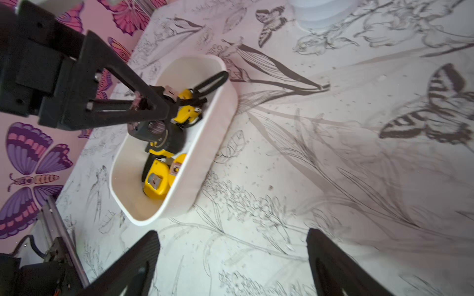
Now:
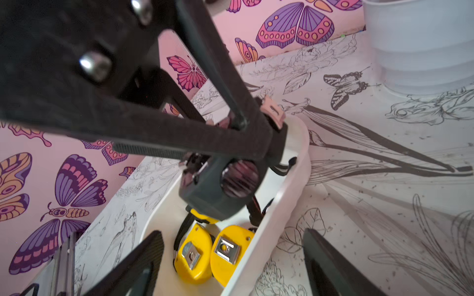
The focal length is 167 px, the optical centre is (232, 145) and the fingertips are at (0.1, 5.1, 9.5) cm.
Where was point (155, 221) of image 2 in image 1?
[119, 164]
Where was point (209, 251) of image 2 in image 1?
[167, 175]
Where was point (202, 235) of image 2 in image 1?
[161, 166]
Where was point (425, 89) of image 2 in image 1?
[320, 23]
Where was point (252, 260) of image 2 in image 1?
[189, 172]
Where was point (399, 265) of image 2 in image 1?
[281, 154]
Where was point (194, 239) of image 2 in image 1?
[155, 170]
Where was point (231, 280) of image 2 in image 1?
[173, 186]
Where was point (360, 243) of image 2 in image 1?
[263, 147]
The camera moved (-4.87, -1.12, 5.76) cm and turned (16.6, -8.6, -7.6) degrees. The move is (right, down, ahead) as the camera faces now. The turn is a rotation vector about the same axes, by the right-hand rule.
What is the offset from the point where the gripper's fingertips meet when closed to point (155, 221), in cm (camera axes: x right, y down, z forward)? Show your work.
In image 1: (119, 164)
Lens distortion: small, but non-square pixels can throw off triangulation
Depth by eye ≈ 24.5 cm
Right of the camera ≈ -11.3 cm
Down from the camera ≈ 10.4 cm
From the fingertips = (right, down, depth) - fingertips = (-11.3, 10.4, 24.5) - (0.1, 5.1, 9.5) = (-11.4, 5.3, 15.0) cm
Between the fingers? no
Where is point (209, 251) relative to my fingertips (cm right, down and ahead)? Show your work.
In image 1: (167, 175)
Lens distortion: small, but non-square pixels can throw off triangulation
Depth by eye ≈ 21.2 cm
Right of the camera ≈ -3.0 cm
Down from the camera ≈ 12.6 cm
From the fingertips = (right, down, depth) - fingertips = (-3.0, 12.6, 21.2) - (0.1, 5.1, 9.5) = (-3.1, 7.5, 11.7) cm
Between the fingers? no
